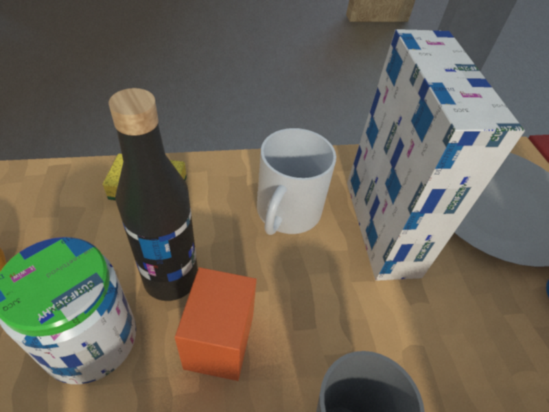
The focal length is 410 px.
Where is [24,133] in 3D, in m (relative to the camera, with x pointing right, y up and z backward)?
(-1.187, 0.344, -1.939)

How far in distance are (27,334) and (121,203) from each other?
0.375 ft

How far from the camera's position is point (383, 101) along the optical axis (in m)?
0.431

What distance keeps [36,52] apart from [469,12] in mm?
2322

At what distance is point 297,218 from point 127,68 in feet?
7.284

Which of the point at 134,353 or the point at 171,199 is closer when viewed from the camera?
the point at 171,199

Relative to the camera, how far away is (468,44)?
1923mm

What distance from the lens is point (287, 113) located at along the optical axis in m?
2.201

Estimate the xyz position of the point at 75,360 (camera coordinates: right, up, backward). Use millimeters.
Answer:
(-161, -125, -329)

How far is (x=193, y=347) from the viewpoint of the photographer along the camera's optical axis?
0.339 metres

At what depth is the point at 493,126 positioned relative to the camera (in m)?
0.308

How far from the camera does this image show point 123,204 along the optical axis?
327 mm

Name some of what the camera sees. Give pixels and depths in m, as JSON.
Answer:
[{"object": "block", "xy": [216, 323], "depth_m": 0.339}, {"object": "bottle", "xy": [153, 200], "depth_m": 0.320}, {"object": "mug", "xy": [296, 193], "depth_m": 0.446}, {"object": "jar", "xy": [66, 310], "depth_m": 0.296}]

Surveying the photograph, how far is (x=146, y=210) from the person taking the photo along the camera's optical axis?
0.323 m

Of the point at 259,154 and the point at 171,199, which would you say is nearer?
the point at 171,199

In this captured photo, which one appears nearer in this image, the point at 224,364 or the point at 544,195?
the point at 224,364

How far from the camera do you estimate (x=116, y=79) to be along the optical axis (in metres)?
2.272

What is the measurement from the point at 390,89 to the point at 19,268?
0.368 m
